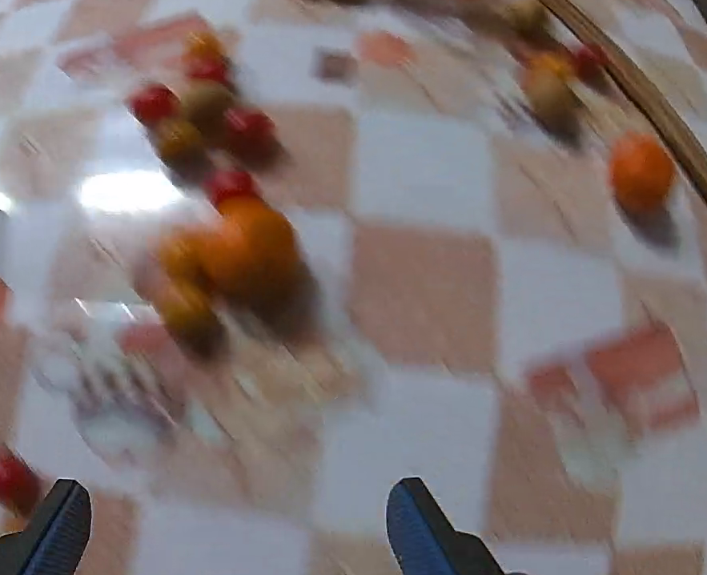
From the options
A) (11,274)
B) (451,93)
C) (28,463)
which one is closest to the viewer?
(28,463)

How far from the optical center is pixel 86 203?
208mm

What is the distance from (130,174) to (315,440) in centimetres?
15.0

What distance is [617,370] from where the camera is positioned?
197 mm

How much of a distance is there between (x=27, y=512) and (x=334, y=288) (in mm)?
161

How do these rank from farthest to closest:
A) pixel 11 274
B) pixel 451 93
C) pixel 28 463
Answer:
pixel 451 93 > pixel 11 274 > pixel 28 463

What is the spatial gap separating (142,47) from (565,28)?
27.3 cm

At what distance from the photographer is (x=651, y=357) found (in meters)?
0.201

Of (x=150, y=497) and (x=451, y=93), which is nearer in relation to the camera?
(x=150, y=497)

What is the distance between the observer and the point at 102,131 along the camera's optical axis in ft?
0.738

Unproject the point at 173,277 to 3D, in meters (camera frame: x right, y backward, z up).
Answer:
(-0.070, -0.184, 0.005)

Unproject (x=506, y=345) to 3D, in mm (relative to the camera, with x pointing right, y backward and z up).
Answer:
(64, -196, -22)

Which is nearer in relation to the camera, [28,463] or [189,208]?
[28,463]

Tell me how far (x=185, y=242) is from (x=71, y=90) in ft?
0.480

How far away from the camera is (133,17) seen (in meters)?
0.262

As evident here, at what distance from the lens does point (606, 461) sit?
0.598 ft

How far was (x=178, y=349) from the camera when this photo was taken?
0.609 feet

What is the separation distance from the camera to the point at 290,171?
0.720 feet

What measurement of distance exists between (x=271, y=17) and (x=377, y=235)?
15.9 centimetres

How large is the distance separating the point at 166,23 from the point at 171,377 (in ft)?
0.721

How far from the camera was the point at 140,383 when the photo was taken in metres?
0.179

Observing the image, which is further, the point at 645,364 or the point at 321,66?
the point at 321,66

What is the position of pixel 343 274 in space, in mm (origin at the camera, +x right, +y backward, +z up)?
(-4, -202, 5)
